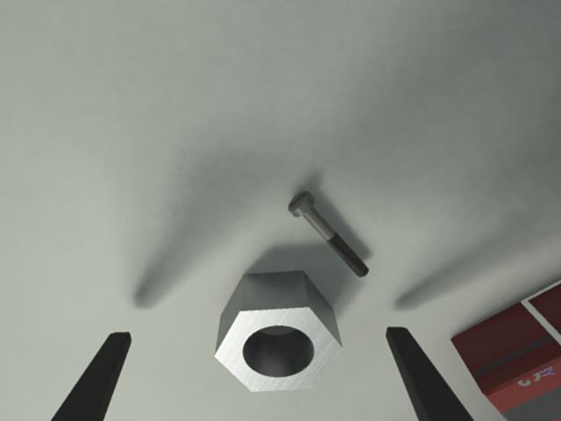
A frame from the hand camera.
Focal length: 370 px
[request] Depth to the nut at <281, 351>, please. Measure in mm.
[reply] 119mm
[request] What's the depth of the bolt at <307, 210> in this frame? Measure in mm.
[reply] 97mm
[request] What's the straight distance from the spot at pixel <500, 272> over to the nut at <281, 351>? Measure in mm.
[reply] 72mm
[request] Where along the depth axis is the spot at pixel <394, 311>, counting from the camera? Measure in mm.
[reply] 123mm
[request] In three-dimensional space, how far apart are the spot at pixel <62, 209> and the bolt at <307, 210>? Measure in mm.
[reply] 69mm
